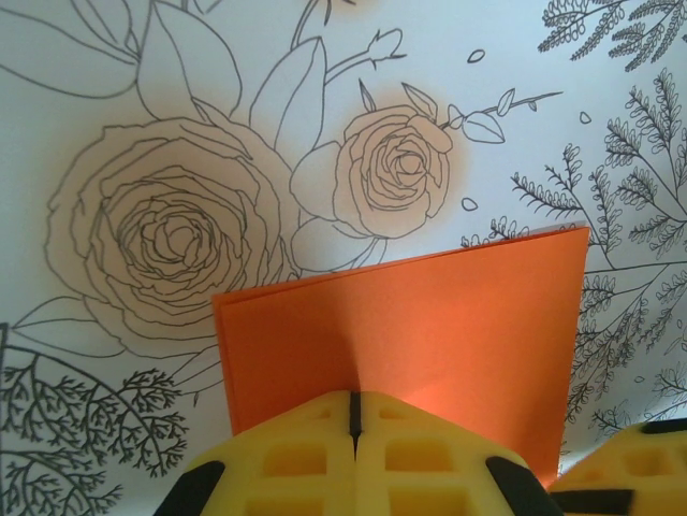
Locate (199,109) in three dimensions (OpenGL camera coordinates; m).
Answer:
(-0.023, 0.024, -0.066)

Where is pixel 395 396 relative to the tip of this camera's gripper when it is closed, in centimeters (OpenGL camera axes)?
(1.0, 0.2, -0.4)

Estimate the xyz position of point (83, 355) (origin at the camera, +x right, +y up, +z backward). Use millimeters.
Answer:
(-44, -16, -69)

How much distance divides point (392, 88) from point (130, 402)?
0.074m

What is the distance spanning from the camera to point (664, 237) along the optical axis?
12.7 cm

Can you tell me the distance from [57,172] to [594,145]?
4.48 inches

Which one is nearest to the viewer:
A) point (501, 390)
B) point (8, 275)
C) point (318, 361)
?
point (8, 275)

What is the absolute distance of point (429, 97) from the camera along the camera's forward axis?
0.267 feet

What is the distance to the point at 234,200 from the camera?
2.83 inches

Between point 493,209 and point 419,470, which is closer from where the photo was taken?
point 419,470

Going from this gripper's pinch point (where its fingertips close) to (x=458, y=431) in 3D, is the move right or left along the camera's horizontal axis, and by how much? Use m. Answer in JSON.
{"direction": "right", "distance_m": 0.017}

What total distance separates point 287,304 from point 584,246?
0.270ft

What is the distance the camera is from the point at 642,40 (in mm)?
100

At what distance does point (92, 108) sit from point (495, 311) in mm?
93

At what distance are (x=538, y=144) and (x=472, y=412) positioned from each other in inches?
2.74

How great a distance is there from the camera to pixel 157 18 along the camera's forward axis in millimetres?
60

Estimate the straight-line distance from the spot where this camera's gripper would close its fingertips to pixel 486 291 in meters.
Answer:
0.042

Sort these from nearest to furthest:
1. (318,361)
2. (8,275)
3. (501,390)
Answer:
(8,275)
(318,361)
(501,390)

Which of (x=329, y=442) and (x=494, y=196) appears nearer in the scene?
(x=329, y=442)

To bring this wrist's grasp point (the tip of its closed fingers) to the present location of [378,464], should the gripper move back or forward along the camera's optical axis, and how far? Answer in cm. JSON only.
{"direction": "back", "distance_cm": 3.1}

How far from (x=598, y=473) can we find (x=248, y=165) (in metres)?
0.120

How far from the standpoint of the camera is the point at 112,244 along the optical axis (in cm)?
6.6

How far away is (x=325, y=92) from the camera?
73 mm

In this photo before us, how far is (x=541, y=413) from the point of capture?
0.409ft

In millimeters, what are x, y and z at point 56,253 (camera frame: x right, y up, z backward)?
(-44, 1, -63)

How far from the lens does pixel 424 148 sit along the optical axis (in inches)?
3.31
